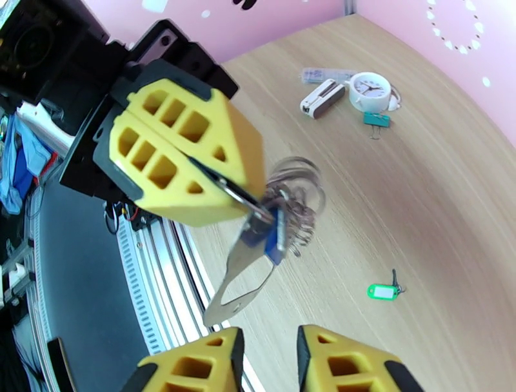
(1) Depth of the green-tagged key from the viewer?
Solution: Approx. 14.2 in
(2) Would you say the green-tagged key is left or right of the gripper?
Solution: Right
